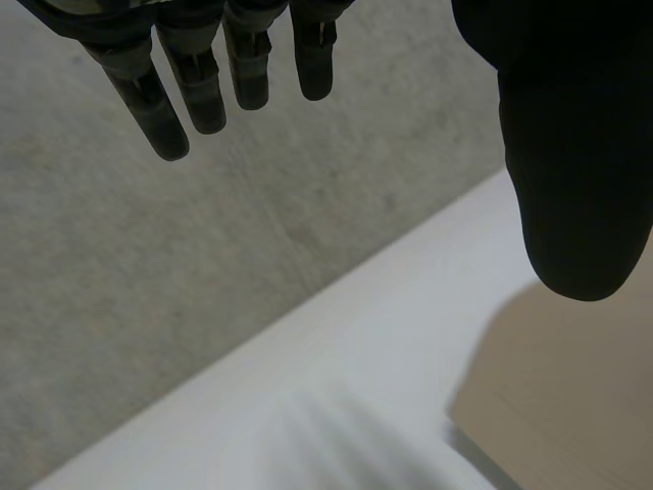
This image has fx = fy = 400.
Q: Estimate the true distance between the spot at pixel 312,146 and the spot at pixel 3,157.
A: I'd say 44.6 centimetres.
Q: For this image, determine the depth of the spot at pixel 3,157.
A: That's 53.7 centimetres.
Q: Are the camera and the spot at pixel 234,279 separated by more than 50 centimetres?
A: Yes
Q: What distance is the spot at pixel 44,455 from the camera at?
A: Approximately 57.2 centimetres.
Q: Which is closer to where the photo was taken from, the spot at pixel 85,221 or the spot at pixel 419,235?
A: The nearer one is the spot at pixel 85,221.
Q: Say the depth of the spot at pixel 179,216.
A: 62.3 centimetres.
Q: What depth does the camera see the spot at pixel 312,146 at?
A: Roughly 69.7 centimetres from the viewpoint.
